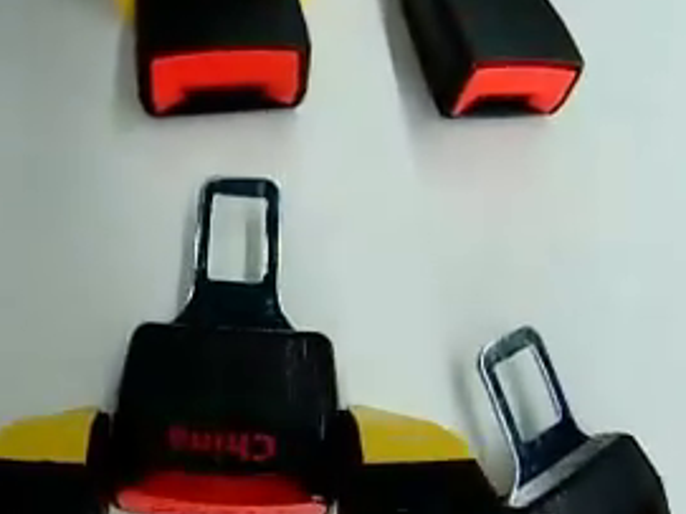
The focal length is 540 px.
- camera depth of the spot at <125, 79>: 6.1 inches
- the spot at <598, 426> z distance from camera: 5.9 inches
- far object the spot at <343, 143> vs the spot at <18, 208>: the spot at <343, 143>
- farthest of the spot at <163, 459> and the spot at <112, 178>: the spot at <112, 178>
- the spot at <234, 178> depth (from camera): 5.9 inches
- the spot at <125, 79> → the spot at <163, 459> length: 4.6 inches
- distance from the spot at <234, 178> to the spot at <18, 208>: 2.5 inches
